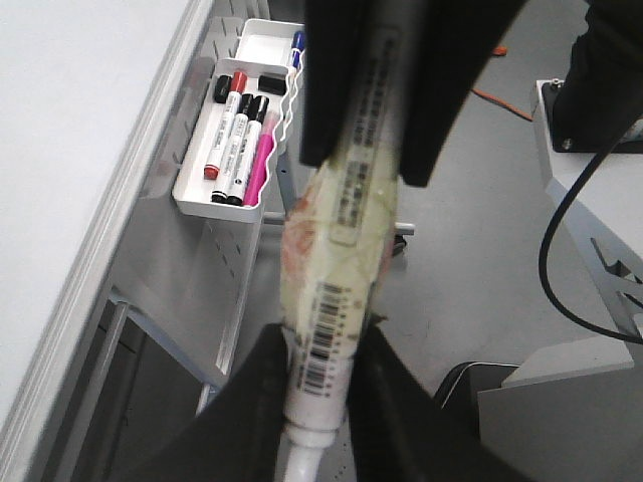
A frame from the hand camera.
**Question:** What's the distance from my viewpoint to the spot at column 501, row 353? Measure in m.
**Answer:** Approximately 1.067 metres.

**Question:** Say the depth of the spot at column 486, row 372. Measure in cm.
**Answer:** 91.1 centimetres or so.

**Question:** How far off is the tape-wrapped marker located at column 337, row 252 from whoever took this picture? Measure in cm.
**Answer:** That's 9.1 centimetres.

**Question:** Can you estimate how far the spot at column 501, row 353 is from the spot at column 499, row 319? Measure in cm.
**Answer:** Close to 7.7 centimetres.

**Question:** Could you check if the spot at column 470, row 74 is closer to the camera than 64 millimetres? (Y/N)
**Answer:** N

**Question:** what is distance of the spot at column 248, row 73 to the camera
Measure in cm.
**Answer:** Depth: 56.8 centimetres.

